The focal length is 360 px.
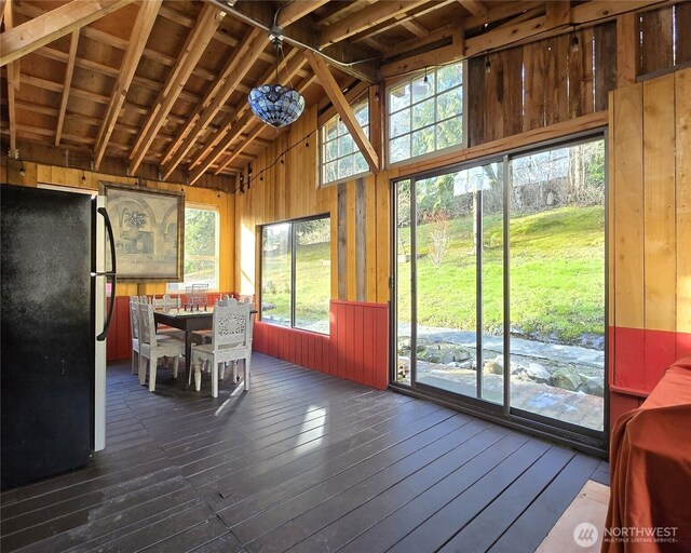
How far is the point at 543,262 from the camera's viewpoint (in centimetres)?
294

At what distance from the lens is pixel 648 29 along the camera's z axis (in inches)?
94.4

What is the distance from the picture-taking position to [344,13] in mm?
3303

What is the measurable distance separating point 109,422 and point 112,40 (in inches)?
139

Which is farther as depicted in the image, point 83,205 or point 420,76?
point 420,76

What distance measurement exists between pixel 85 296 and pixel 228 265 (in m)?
4.40

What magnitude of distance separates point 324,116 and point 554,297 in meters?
3.66

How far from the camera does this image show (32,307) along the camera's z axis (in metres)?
2.21

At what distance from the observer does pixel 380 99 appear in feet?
13.3

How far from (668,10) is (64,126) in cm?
629

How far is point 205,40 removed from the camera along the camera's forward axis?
3.27m

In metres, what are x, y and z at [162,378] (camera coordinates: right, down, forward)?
(-2.24, 1.25, 4.44)

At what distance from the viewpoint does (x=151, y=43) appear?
12.1 ft

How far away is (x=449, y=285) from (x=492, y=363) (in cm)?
82

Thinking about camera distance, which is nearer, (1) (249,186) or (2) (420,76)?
(2) (420,76)

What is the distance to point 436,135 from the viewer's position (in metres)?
3.60

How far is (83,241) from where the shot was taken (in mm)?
2379

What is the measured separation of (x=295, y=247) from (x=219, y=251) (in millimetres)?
1923

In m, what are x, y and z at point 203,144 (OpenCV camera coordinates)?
(-2.24, -2.08, 5.71)

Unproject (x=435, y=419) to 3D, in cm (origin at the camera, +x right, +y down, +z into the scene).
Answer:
(80, 126, 320)

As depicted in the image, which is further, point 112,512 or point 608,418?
point 608,418

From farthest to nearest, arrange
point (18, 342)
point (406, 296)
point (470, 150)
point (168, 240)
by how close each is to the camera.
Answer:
1. point (168, 240)
2. point (406, 296)
3. point (470, 150)
4. point (18, 342)

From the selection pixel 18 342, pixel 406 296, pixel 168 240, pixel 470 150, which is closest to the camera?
pixel 18 342
